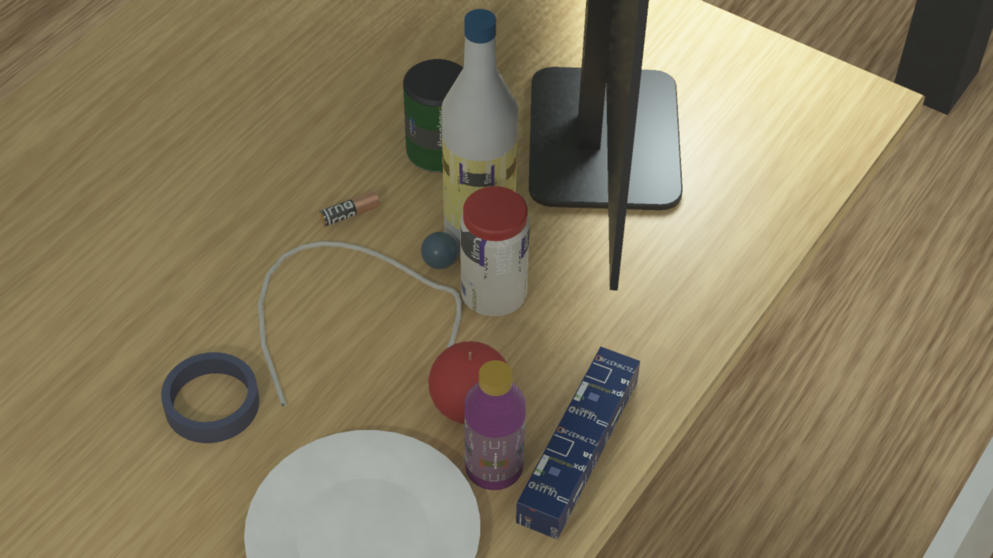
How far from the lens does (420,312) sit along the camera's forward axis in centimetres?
165.0

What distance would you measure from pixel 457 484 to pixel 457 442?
60 mm

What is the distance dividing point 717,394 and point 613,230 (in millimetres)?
1056

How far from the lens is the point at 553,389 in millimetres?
1588

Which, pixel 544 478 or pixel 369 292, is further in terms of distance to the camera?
pixel 369 292

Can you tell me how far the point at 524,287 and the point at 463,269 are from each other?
0.07m

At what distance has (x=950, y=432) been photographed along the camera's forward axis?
8.145 feet

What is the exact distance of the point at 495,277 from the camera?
1592 millimetres

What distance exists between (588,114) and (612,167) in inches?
7.64

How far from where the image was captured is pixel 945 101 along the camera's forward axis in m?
2.92

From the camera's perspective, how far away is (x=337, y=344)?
162.2 centimetres

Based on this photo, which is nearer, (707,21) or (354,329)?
(354,329)

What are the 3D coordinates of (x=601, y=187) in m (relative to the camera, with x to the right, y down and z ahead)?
(0.116, -0.101, 1.754)

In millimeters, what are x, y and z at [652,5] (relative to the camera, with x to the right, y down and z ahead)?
(193, -339, 1968)

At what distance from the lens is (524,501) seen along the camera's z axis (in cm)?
146.0

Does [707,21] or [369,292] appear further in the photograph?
[707,21]

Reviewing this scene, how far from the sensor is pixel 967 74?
2.92m

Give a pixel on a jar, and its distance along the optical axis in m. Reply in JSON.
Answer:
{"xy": [494, 251], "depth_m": 1.562}
